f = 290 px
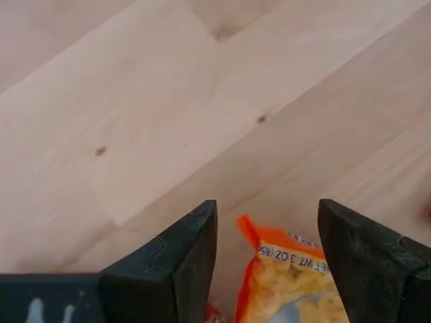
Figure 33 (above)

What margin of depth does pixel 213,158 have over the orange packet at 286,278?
3.6 cm.

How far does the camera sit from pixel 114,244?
14.8 cm.

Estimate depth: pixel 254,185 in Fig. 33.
14.6 cm.

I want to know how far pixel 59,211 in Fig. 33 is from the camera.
15.1 cm.

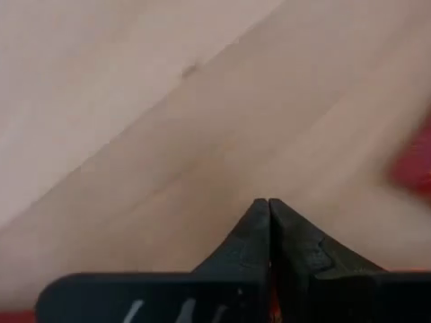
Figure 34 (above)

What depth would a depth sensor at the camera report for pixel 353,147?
12.1 cm.

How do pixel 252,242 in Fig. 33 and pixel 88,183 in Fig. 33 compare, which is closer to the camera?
Pixel 252,242 in Fig. 33.

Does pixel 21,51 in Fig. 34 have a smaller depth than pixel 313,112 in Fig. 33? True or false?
True.

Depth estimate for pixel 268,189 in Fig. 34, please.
11.7 cm.

